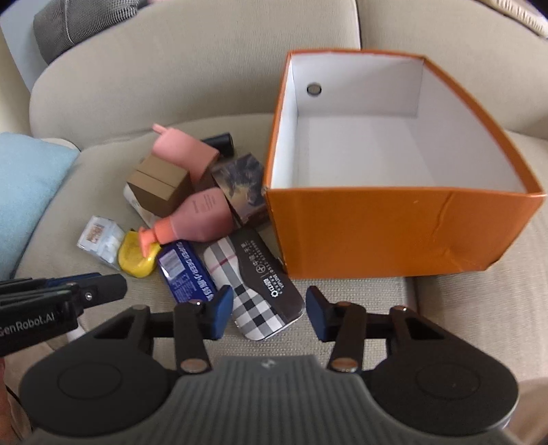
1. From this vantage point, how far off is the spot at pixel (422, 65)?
Looks like 0.261 m.
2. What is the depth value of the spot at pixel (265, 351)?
Roughly 0.206 m from the viewpoint.
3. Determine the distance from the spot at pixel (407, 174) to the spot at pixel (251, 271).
Estimated: 0.219 m.
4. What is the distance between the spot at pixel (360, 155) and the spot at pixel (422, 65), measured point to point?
Around 0.185 m, point to point.
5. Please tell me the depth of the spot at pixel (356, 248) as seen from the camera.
About 0.178 m from the camera.
